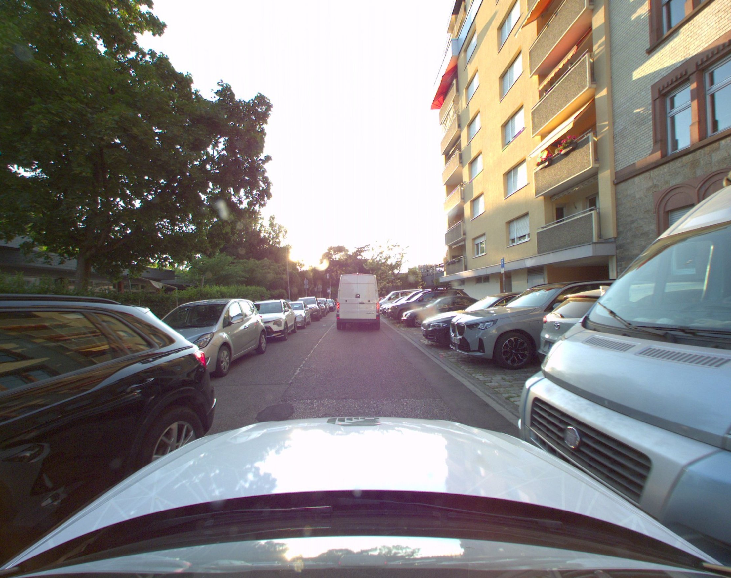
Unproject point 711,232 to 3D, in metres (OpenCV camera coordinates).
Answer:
(2.38, -0.39, 2.37)

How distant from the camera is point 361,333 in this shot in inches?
523

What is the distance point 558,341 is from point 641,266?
980 millimetres

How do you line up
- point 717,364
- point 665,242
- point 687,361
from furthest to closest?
point 665,242 > point 687,361 > point 717,364

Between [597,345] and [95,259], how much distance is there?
14733 mm

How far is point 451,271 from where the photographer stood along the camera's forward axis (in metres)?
28.2

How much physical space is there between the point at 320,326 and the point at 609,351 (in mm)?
15444

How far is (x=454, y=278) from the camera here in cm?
2649

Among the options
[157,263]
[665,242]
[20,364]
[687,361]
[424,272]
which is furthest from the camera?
[424,272]

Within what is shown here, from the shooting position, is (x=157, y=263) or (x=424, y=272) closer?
(x=157, y=263)

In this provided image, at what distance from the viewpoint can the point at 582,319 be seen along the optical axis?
2.86 m

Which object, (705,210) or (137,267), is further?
(137,267)

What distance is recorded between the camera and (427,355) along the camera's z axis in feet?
27.9

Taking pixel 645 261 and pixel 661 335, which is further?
pixel 645 261

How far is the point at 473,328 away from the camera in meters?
6.83

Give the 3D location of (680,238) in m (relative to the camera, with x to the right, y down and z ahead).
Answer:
(2.40, -0.38, 2.61)

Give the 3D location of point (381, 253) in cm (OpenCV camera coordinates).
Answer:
(296, -688, 6457)

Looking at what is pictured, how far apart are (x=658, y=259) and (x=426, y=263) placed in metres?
76.4

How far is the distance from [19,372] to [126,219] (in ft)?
27.1

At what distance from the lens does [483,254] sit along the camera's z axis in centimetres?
2214

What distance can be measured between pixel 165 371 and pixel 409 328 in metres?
14.0

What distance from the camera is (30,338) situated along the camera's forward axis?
257 cm

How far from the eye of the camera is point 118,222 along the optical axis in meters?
9.54
